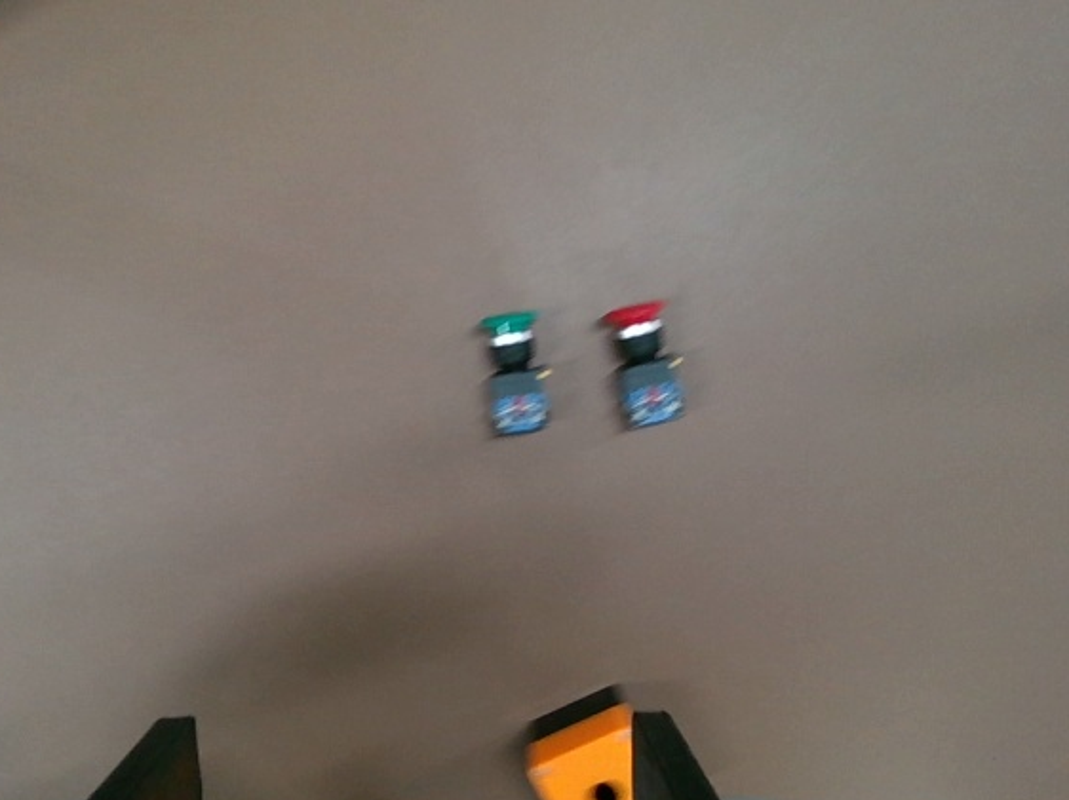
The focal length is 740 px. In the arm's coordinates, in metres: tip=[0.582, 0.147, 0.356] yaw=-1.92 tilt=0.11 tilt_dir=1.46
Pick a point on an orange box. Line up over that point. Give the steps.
Orange box: at (581, 751)
Going straight down, the gripper lands at: (498, 471)
Offset right in the picture ~ 0.056 m
Offset up in the picture ~ -0.178 m
Picture right, in the arm's axes = (cos(yaw), sin(yaw)) = (cos(-1.92), sin(-1.92)) = (-0.342, -0.940)
Picture up, in the arm's axes = (-sin(yaw), cos(yaw)) = (0.940, -0.342)
Move = offset right * picture right + offset up * picture up = 0.056 * (-0.342, -0.940) + (-0.178) * (0.940, -0.342) = (-0.186, 0.008) m
New position = tip + move = (0.582, 0.147) + (-0.186, 0.008) = (0.396, 0.155) m
Distance to move = sqrt((-0.186)**2 + 0.008**2) = 0.186 m
Already lined up (within 0.02 m)? 0.186 >= 0.02, so no
